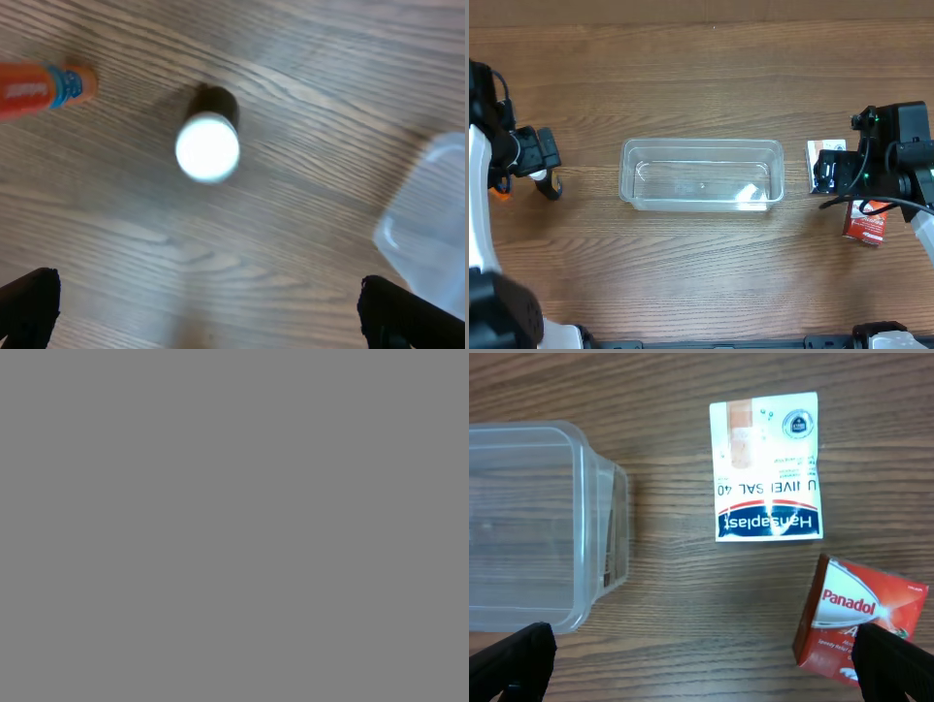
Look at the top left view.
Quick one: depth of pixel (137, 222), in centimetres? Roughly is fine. About 27 centimetres.
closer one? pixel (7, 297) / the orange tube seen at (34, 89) Pixel (7, 297).
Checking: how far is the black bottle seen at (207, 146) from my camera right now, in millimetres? About 141 millimetres.
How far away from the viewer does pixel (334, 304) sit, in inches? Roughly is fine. About 12 inches.
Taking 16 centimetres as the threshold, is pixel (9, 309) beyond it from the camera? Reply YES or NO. NO.
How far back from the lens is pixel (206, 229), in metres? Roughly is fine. About 0.28 metres.
